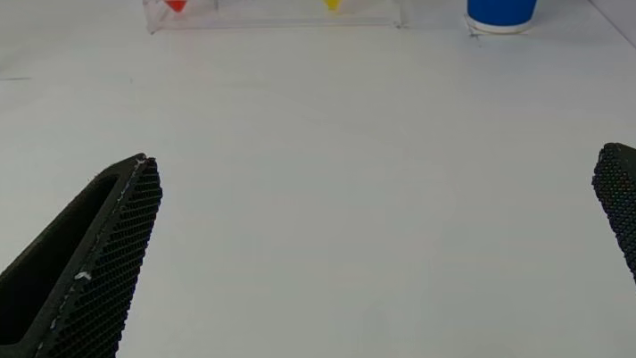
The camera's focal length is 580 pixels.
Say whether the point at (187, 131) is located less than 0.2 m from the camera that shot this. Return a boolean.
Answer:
false
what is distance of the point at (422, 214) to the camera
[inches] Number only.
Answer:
13.0
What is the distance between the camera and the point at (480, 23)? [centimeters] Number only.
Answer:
52.2
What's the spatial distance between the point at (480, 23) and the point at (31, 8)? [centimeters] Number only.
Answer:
45.4
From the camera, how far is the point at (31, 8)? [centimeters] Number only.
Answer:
61.1
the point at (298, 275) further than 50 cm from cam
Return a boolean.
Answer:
false
